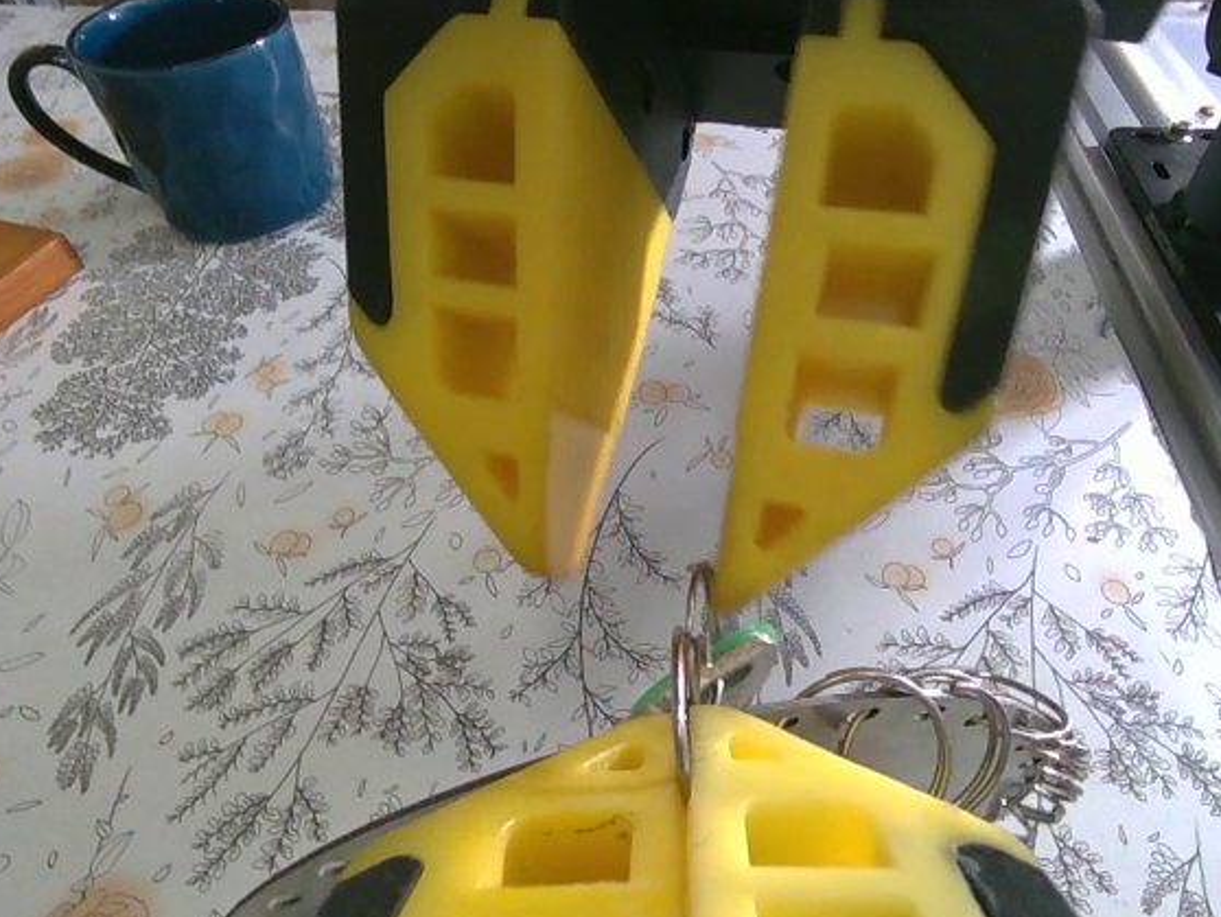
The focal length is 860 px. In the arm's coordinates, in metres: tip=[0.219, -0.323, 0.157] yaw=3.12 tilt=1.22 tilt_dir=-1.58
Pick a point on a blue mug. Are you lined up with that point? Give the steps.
Blue mug: pixel (195, 103)
Going straight down, the gripper lands: below the image
Offset right in the image ≈ -0.197 m
Offset up in the image ≈ 0.299 m
Image right, in the arm's axes = (cos(yaw), sin(yaw)) = (cos(3.12), sin(3.12)) = (-1.000, 0.022)
Image up, in the arm's axes = (-sin(yaw), cos(yaw)) = (-0.022, -1.000)
Move = offset right × image right + offset up × image up = -0.197 × (-1.000, 0.022) + 0.299 × (-0.022, -1.000) = (0.190, -0.303) m
Target = tip + move = (0.219, -0.323) + (0.190, -0.303) = (0.409, -0.626) m
Length of the move = √(0.190² + (-0.303)²) = 0.358 m
Lined up (within 0.02 m)? 0.358 ≥ 0.02, so no
